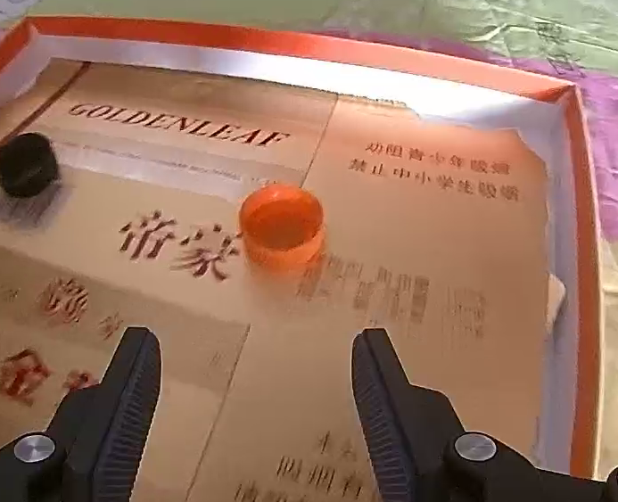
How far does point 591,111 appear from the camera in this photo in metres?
0.26

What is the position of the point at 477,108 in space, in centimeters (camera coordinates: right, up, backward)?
(8.0, 6.5, -24.4)

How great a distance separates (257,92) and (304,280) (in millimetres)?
116

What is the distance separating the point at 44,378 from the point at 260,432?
0.08 meters

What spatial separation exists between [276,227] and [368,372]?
0.321 feet

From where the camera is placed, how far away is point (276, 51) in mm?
254

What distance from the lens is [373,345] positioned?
0.12 m

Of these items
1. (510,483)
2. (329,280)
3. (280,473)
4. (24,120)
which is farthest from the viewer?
(24,120)

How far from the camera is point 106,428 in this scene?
8.3cm

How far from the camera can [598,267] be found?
0.549 ft

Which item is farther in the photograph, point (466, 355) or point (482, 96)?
point (482, 96)

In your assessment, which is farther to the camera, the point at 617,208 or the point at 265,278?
the point at 617,208

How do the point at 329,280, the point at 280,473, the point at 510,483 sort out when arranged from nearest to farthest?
the point at 510,483 < the point at 280,473 < the point at 329,280

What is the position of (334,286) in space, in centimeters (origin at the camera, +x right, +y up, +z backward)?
(0.9, -1.3, -19.5)

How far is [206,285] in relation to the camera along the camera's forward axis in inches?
7.69

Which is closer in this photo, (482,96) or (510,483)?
(510,483)

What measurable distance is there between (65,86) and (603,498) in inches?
11.93

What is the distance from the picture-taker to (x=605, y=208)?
22.5 centimetres

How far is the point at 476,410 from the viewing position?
0.560 ft

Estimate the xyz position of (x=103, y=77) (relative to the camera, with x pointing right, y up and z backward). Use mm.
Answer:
(-113, 95, -279)

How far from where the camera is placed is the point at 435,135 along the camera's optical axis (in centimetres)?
24.5

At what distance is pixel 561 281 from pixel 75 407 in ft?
0.56
